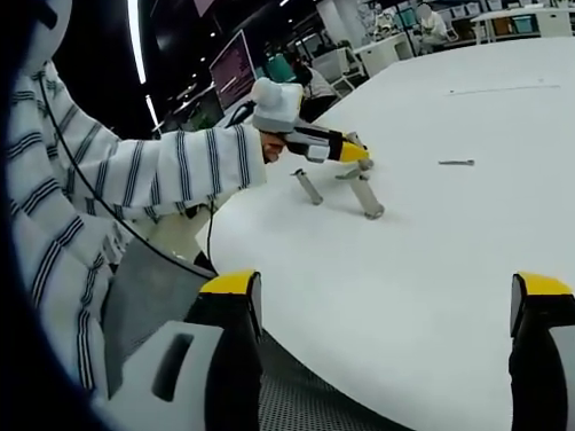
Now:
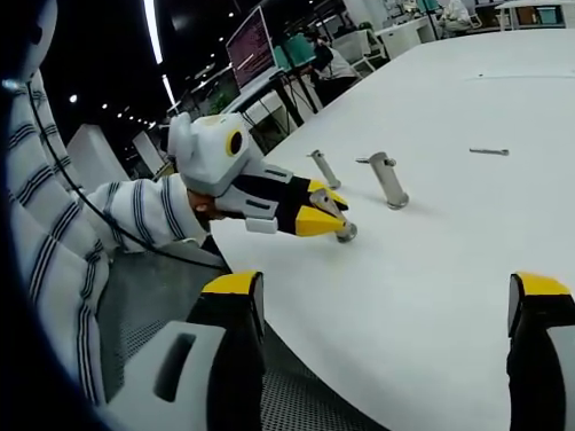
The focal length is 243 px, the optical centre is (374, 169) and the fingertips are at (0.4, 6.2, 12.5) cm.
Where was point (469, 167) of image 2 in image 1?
[441, 178]
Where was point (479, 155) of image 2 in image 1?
[449, 166]
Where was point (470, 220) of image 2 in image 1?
[440, 225]
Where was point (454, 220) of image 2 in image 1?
[425, 226]
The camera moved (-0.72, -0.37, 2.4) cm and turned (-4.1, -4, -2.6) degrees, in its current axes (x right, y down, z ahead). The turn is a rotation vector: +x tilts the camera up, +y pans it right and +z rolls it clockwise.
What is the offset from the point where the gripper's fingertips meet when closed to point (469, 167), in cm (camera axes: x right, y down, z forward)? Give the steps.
Match in image 1: (441, 178)
Lens distortion: too large to triangulate
Estimated depth ≈ 27.4 cm
Right of the camera ≈ 11.3 cm
Down from the camera ≈ -0.2 cm
From the fingertips = (right, down, depth) − fingertips = (11.3, -0.2, 27.4) − (0.4, 6.2, 12.5) = (10.9, -6.4, 14.9) cm
Between the fingers? no
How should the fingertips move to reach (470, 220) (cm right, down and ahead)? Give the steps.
Match in image 1: (440, 225)
Lens distortion: too large to triangulate
Estimated depth ≈ 21.7 cm
Right of the camera ≈ 9.2 cm
Down from the camera ≈ 4.9 cm
From the fingertips = (right, down, depth) − fingertips = (9.2, 4.9, 21.7) − (0.4, 6.2, 12.5) = (8.8, -1.3, 9.2) cm
Between the fingers? no
